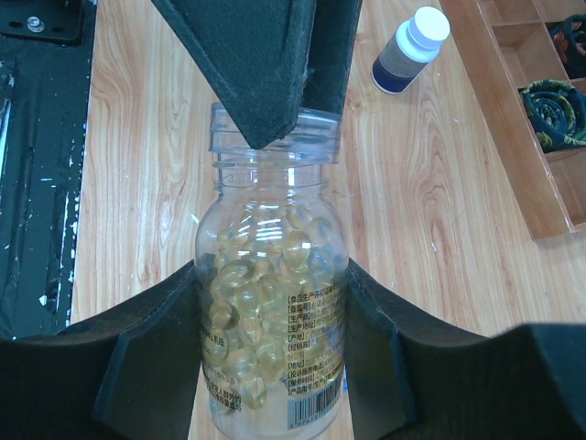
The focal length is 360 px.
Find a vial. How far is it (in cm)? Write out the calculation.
Position in the image: (414, 46)
Edge pixels: (394, 35), (426, 65)
Size in pixels = sqrt((426 - 394)^2 + (65 - 35)^2) = 44 px
Actual size: about 4.5 cm
Distance = focal length * actual size / size in pixels = 360 * 4.5 / 44 = 36.8 cm
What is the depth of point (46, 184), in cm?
31.1
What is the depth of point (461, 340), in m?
0.061
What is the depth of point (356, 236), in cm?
36.8
